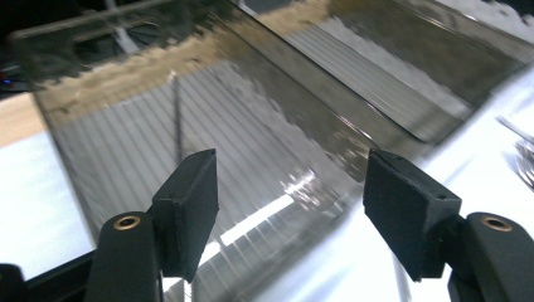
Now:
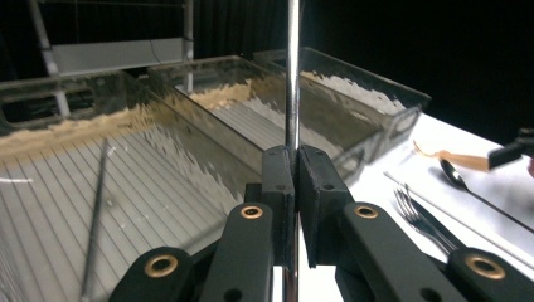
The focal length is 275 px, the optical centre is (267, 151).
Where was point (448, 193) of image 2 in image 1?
out of view
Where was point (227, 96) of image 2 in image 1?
[299, 16]
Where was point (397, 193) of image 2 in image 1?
[517, 147]
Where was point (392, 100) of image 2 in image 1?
[521, 14]
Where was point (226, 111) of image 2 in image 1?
[301, 38]
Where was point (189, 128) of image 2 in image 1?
[274, 72]
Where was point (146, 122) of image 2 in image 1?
[216, 56]
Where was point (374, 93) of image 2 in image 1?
[495, 6]
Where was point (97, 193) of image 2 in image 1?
[177, 142]
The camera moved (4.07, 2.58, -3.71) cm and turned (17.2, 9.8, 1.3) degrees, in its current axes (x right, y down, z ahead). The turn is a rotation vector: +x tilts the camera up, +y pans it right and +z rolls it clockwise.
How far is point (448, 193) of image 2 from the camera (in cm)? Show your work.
In image 1: out of view, so can't triangulate
Estimated depth ≈ 36.0 cm
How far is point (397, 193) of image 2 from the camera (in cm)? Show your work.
In image 1: (517, 147)
Lens distortion: small
Without the rotation = (517, 147) rotated by (-17.2, -9.8, -1.3) degrees = (450, 222)
Parallax in x = 450 - 397 = 53 px
Pixels from centre = 450 - 267 = 183 px
Depth = (focal length · move right - pixels from centre · move ahead) / parallax = (275 · 4.07 - 183 · (-3.71)) / 53 = (1119.25 - (-678.93)) / 53 = 1798.18 / 53 = 33.9 cm
